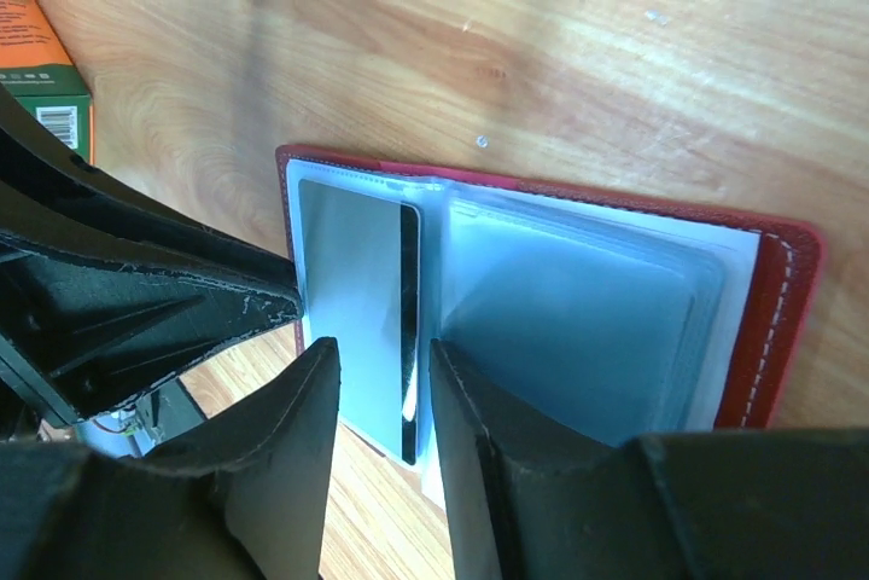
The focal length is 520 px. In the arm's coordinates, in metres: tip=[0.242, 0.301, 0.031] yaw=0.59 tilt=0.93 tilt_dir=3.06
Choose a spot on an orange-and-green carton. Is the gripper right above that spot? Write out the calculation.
Orange-and-green carton: at (17, 48)
Where the gripper would land: (398, 337)
Offset right in the image ≈ -0.321 m
Offset up in the image ≈ 0.101 m
Image right, in the arm's axes = (cos(yaw), sin(yaw)) = (cos(0.59), sin(0.59)) = (0.831, 0.556)
Image up, in the arm's axes = (-sin(yaw), cos(yaw)) = (-0.556, 0.831)
Move = offset right * image right + offset up * image up = -0.321 * (0.831, 0.556) + 0.101 * (-0.556, 0.831) = (-0.323, -0.095) m
New position = tip + move = (0.242, 0.301) + (-0.323, -0.095) = (-0.081, 0.206) m
Distance to move = sqrt((-0.323)^2 + (-0.095)^2) = 0.337 m
Lined up (within 0.02 m)? 0.337 >= 0.02, so no
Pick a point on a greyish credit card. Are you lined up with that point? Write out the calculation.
Greyish credit card: at (349, 290)
Where the gripper would land: (398, 337)
Offset right in the image ≈ -0.023 m
Offset up in the image ≈ 0.009 m
Image right, in the arm's axes = (cos(yaw), sin(yaw)) = (cos(0.59), sin(0.59)) = (0.831, 0.556)
Image up, in the arm's axes = (-sin(yaw), cos(yaw)) = (-0.556, 0.831)
Move = offset right * image right + offset up * image up = -0.023 * (0.831, 0.556) + 0.009 * (-0.556, 0.831) = (-0.024, -0.005) m
New position = tip + move = (0.242, 0.301) + (-0.024, -0.005) = (0.218, 0.296) m
Distance to move = sqrt((-0.024)^2 + (-0.005)^2) = 0.025 m
Lined up (within 0.02 m)? 0.025 >= 0.02, so no
